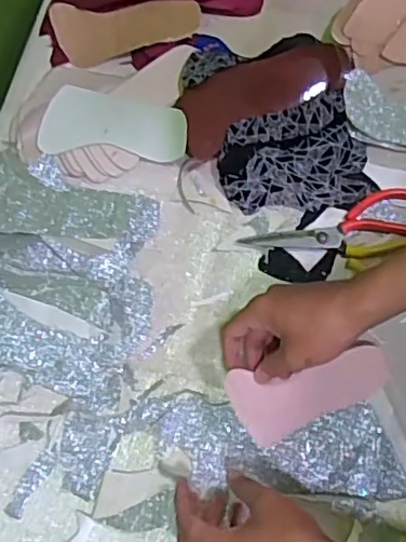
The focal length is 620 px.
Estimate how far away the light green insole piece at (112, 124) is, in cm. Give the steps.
Endpoints: (41, 120), (186, 130)
Real size ≈ 15.7 cm
Apparent size = √((186 − 41)² + (130 − 120)²) = 145 px
Depth = focal length × real size ÷ apparent size = 620 × 15.7 ÷ 145 = 67.1 cm
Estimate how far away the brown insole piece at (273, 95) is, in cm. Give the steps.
Endpoints: (186, 141), (344, 51)
Real size ≈ 19.5 cm
Apparent size = √((344 − 186)² + (141 − 51)²) = 182 px
Depth = focal length × real size ÷ apparent size = 620 × 19.5 ÷ 182 = 66.4 cm
